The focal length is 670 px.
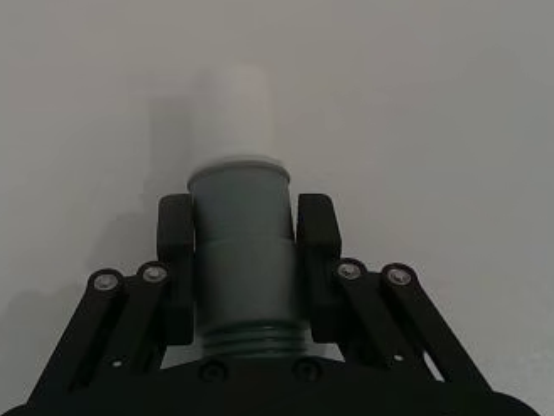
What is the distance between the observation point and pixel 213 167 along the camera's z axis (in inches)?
6.58

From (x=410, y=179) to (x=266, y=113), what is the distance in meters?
0.045

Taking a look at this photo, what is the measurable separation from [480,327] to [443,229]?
2.7cm

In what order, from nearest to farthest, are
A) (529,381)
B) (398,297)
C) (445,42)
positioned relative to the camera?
(398,297)
(529,381)
(445,42)

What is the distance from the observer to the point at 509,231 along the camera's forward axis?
0.186 metres

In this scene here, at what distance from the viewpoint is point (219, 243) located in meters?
0.157

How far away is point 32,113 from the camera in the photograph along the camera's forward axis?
7.24 inches

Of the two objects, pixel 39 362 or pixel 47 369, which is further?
pixel 39 362

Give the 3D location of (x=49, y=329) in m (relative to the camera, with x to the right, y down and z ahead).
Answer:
(-0.057, 0.030, 0.165)

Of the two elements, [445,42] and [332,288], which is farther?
[445,42]

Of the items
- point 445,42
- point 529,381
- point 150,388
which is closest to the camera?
point 150,388

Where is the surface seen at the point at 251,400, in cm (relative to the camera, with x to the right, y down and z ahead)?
(-0.4, 2.9, 10.5)

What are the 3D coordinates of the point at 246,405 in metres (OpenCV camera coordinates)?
(-0.005, 0.030, 0.104)

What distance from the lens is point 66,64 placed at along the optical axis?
190 mm

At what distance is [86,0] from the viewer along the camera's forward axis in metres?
0.198

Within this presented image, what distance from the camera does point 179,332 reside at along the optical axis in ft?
0.480

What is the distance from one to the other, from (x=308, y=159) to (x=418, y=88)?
0.135 ft

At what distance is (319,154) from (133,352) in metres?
0.086

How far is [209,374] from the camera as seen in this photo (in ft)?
0.367

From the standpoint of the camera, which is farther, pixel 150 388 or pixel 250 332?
pixel 250 332

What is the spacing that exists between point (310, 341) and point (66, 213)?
7.2cm

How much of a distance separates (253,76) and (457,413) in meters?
0.103

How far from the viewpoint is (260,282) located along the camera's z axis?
0.153 m
